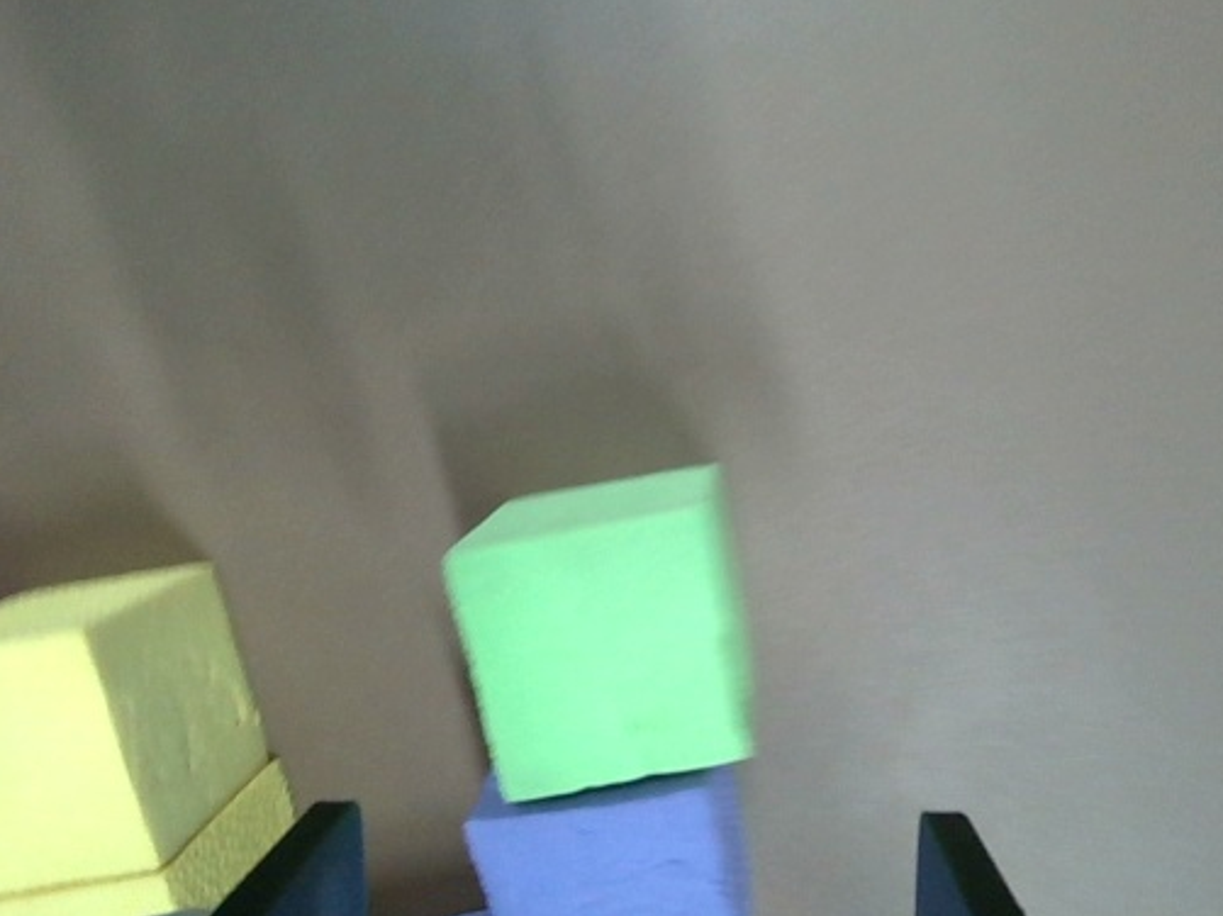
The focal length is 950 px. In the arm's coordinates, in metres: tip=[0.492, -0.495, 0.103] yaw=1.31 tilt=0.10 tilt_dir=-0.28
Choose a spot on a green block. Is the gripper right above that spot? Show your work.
Green block: pixel (602, 632)
Spot straight below the gripper: (654, 753)
Error right in the image ≈ -0.010 m
Error up in the image ≈ 0.027 m
Image right, in the arm's axes = (cos(yaw), sin(yaw)) = (cos(1.31), sin(1.31)) = (0.258, 0.966)
Image up, in the arm's axes = (-sin(yaw), cos(yaw)) = (-0.966, 0.258)
Move = error right × image right + error up × image up = -0.010 × (0.258, 0.966) + 0.027 × (-0.966, 0.258) = (-0.029, -0.003) m
Target = tip + move = (0.492, -0.495) + (-0.029, -0.003) = (0.463, -0.498) m
Distance to move = √((-0.029)² + (-0.003)²) = 0.029 m
Lined up (within 0.02 m)? 0.029 ≥ 0.02, so no
